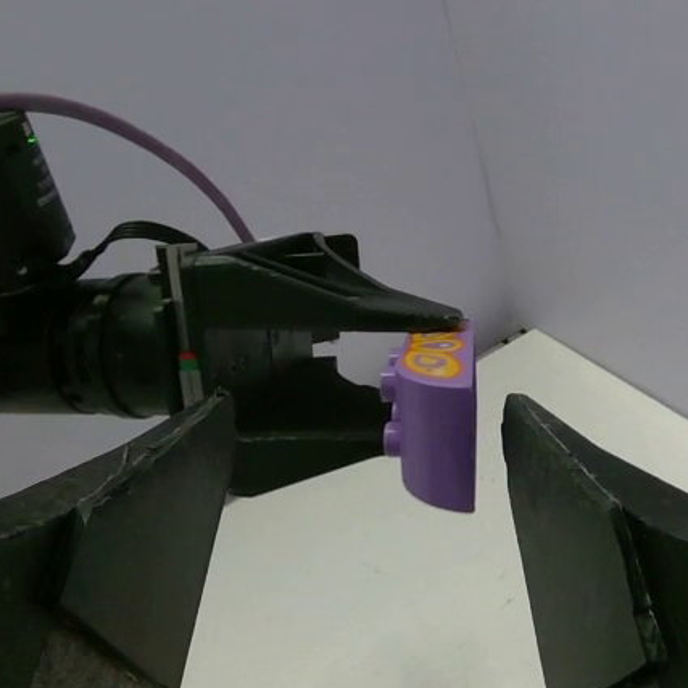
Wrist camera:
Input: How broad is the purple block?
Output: 0.8 inches
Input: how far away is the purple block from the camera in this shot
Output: 5.8 inches
